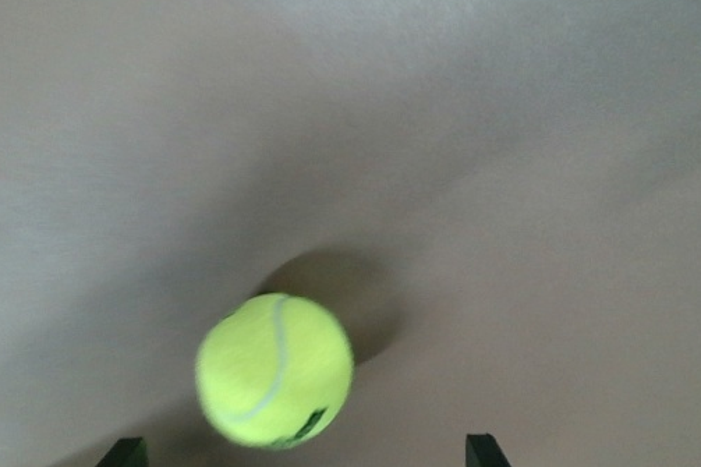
More than 1 inch wide: is that true of the yellow-green tennis ball? Answer yes or no. -> yes
How far off is the yellow-green tennis ball from whoever took this picture? -> I'd estimate 8.6 inches.
